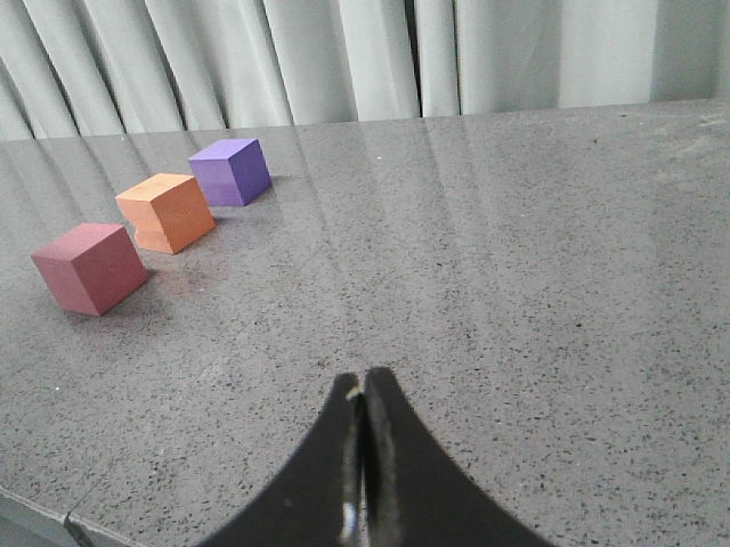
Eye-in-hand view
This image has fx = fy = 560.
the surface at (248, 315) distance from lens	45.0 cm
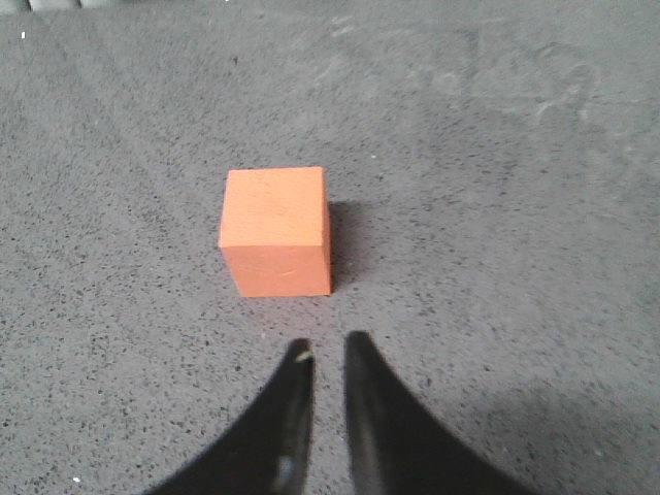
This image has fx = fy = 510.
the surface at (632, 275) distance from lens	33.2 cm
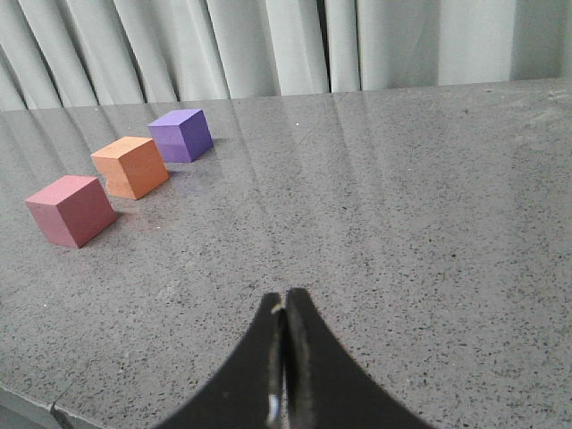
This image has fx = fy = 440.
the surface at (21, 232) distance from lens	56.7 cm
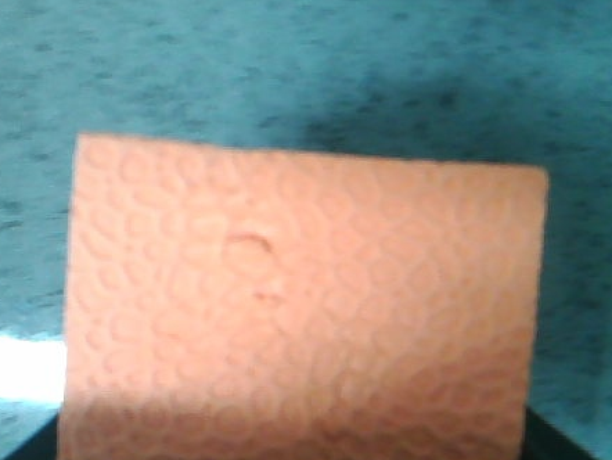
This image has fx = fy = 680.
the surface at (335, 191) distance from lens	8.5 cm
